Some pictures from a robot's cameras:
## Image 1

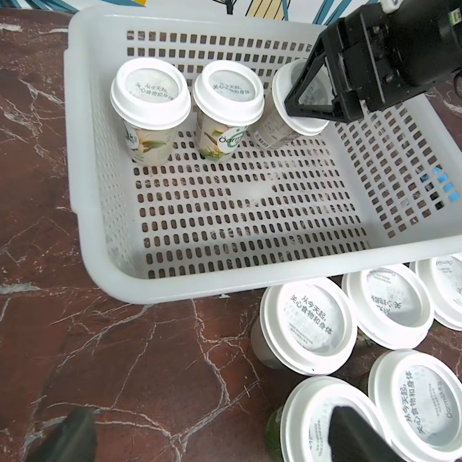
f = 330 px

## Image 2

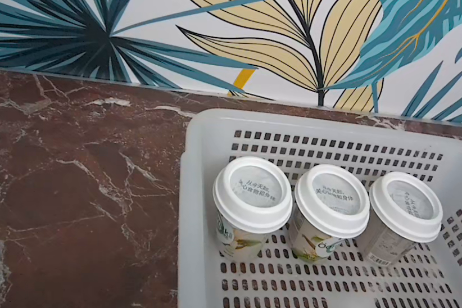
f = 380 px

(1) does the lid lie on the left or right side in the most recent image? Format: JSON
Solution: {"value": "right"}
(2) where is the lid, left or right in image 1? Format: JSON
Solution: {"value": "left"}
